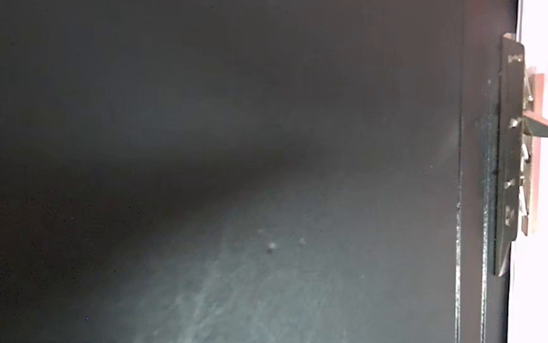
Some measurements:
[request] how far apart the spot at pixel (147, 230) and the spot at pixel (524, 166)
Answer in centimeters.
[reply] 16.1 centimeters.
[request] how far apart the spot at pixel (64, 312) and the spot at pixel (136, 257)
Answer in centimeters.
[reply] 1.4 centimeters.
[request] how far apart the spot at pixel (440, 280) and the spot at pixel (133, 129)
Answer in centimeters.
[reply] 11.6 centimeters.
[request] Find the distance between the spot at pixel (524, 166) and the camera. Answer in centimeters.
[reply] 17.6 centimeters.
[request] The spot at pixel (64, 312) — depth? Answer in centimeters.
[reply] 9.3 centimeters.
[request] distance camera the spot at pixel (440, 280)
Answer in centimeters.
[reply] 15.3 centimeters.
[request] What's the depth of the spot at pixel (136, 257) in this frame? Answer in centimeters.
[reply] 9.8 centimeters.
